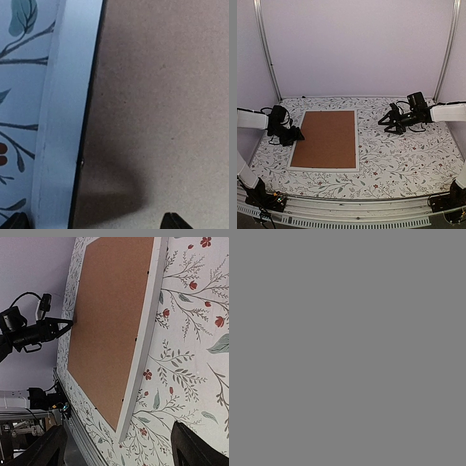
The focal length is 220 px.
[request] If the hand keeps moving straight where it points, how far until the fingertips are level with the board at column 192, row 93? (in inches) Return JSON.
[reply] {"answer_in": 2.0}
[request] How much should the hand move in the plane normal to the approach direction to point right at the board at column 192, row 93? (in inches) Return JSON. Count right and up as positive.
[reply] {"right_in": 2.3, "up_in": 1.9}
